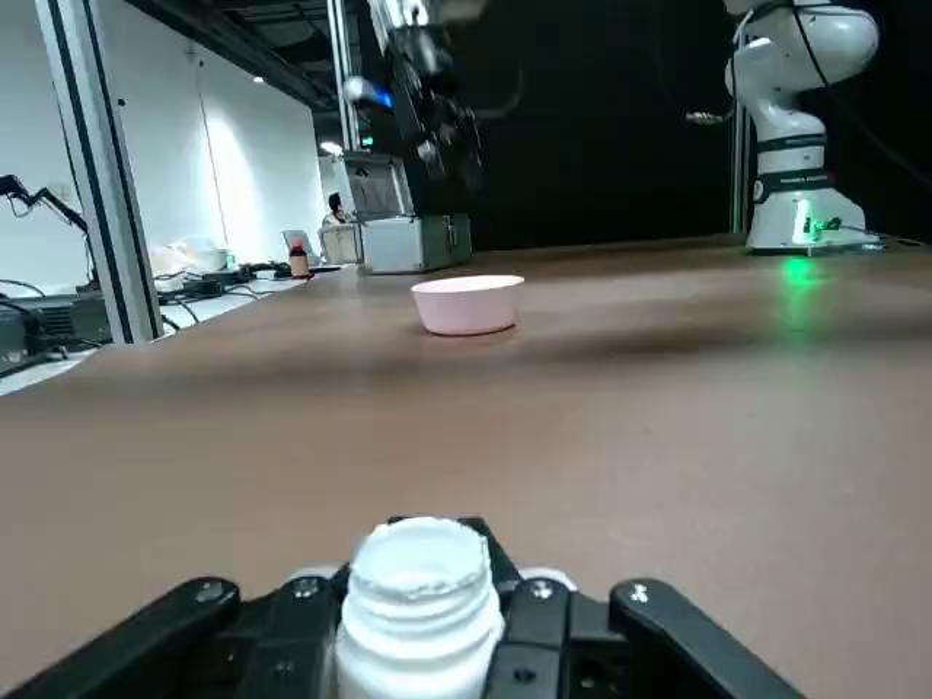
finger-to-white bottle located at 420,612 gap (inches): 2.3
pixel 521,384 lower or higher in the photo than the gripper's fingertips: higher
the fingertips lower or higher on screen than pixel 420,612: higher
